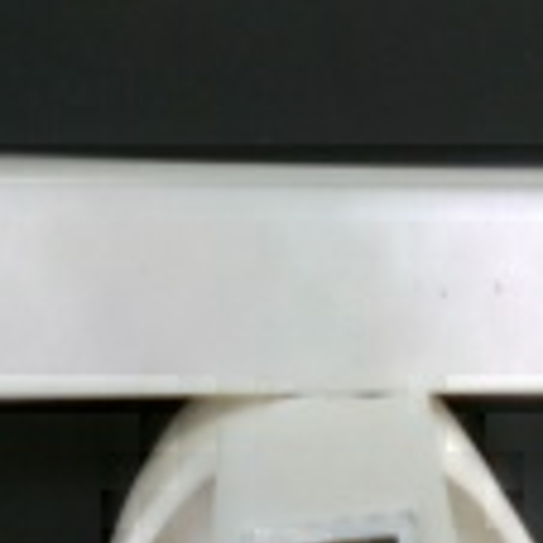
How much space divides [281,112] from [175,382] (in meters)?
0.04

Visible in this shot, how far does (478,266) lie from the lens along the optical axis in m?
0.13

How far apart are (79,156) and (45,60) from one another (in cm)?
1.2

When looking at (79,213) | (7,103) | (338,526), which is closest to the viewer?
(338,526)

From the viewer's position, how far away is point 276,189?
0.13 metres

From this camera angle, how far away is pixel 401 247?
0.428ft

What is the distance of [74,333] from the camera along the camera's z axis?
128mm

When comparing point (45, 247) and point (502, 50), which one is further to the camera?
point (502, 50)

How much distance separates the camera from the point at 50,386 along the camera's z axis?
12.9 centimetres

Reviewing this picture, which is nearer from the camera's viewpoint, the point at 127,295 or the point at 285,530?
the point at 285,530

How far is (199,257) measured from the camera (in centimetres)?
12.8

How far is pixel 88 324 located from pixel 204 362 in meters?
0.02

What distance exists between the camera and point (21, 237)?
126 mm

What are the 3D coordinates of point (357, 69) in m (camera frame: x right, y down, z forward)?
(0.018, -0.023, 0.158)

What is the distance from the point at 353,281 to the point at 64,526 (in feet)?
0.24

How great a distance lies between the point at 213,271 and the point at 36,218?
2.9 cm

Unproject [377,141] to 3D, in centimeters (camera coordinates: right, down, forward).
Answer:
(2.2, -1.5, 15.9)

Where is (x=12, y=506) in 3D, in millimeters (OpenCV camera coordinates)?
(-55, 28, 161)

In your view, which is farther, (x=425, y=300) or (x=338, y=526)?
(x=425, y=300)

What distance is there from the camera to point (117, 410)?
161mm

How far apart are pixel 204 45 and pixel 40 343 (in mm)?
50

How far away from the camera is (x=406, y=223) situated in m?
0.13

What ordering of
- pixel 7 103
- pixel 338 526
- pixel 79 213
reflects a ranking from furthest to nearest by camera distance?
1. pixel 7 103
2. pixel 79 213
3. pixel 338 526
